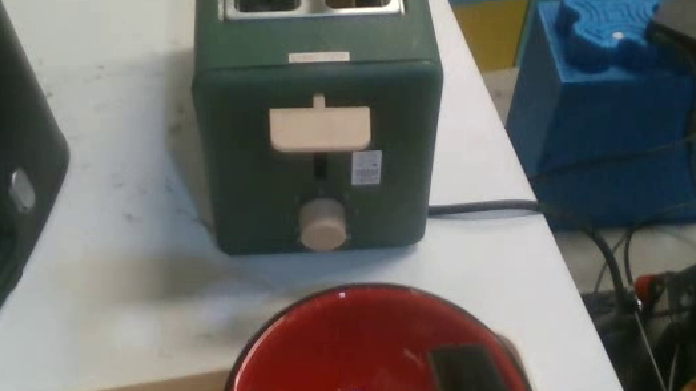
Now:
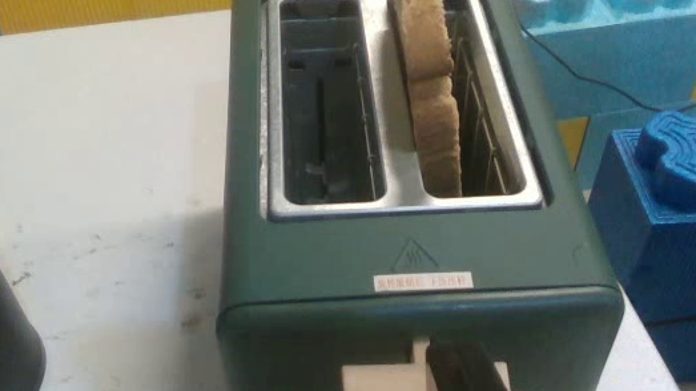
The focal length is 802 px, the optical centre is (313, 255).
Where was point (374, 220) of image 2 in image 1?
[292, 21]
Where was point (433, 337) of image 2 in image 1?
[326, 93]
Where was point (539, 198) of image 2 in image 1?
[400, 8]
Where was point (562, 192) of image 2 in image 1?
[413, 5]
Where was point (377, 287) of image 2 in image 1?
[290, 60]
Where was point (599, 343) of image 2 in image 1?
[429, 99]
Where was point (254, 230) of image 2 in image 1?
[214, 27]
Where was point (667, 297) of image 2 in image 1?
[578, 149]
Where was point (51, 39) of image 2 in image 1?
out of view
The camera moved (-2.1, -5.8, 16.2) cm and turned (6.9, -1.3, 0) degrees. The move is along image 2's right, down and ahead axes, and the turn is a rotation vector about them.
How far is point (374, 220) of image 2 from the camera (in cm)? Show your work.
Same point in image 1: (292, 21)
Lens distortion: small
With the camera's turn undone = (292, 21) rotated by (-6.9, 1.3, 0) degrees = (311, 123)
Parallax in y = 123 - 220 = -97 px
Pixels from centre = 123 - 255 = -132 px
Depth = (focal length × move down - pixels from centre × move ahead) / parallax = (802 × (-5.8) - (-132) × 16.2) / (-97) = (-4651.6 - (-2138.4)) / (-97) = -2513.2 / (-97) = 25.9 cm
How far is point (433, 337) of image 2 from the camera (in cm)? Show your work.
Same point in image 1: (326, 93)
Lens distortion: small
With the camera's turn undone = (326, 93) rotated by (-6.9, 1.3, 0) degrees = (344, 192)
Parallax in y = 192 - 337 = -145 px
Pixels from centre = 192 - 255 = -63 px
Depth = (focal length × move down - pixels from centre × move ahead) / parallax = (802 × (-5.8) - (-63) × 16.2) / (-145) = (-4651.6 - (-1020.6)) / (-145) = -3631 / (-145) = 25.0 cm
